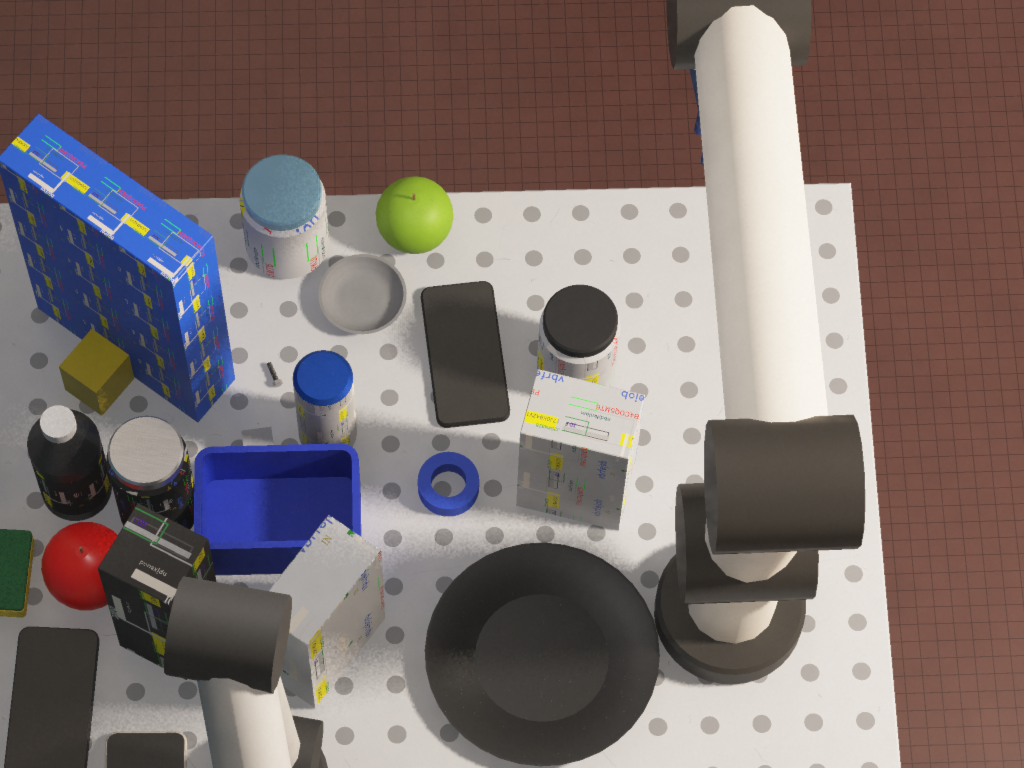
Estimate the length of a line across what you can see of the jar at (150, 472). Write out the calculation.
Actual span ≈ 8.1 cm
Edges: (150, 416), (150, 509)
Apparent span = 509 − 416 = 93 px
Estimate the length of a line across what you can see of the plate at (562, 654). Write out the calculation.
Actual span ≈ 20.6 cm
Edges: (425, 654), (659, 654)
Apparent span = 659 − 425 = 234 px
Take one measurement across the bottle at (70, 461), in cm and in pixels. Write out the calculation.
Actual span ≈ 6.2 cm
Edges: (34, 472), (103, 453)
Apparent span = √((103 − 34)² + (472 − 453)²) = 72 px
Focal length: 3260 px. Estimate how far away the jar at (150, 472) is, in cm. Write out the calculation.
Distance = focal length × actual span / apparent span = 3260 × 8.1 / 93 = 283.9 cm
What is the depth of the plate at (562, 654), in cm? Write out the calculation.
Distance = focal length × actual span / apparent span = 3260 × 20.6 / 234 = 287.0 cm
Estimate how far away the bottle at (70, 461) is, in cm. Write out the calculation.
Distance = focal length × actual span / apparent span = 3260 × 6.2 / 72 = 280.7 cm
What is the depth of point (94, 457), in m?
2.836
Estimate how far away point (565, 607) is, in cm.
290.2
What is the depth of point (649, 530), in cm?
293.6
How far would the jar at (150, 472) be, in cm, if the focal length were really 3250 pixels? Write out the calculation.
Distance = focal length × actual span / apparent span = 3250 × 8.1 / 93 = 283.1 cm
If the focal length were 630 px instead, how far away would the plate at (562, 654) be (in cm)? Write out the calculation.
Distance = focal length × actual span / apparent span = 630 × 20.6 / 234 = 55.5 cm
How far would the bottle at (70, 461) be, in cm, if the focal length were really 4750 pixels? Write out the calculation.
Distance = focal length × actual span / apparent span = 4750 × 6.2 / 72 = 409.0 cm
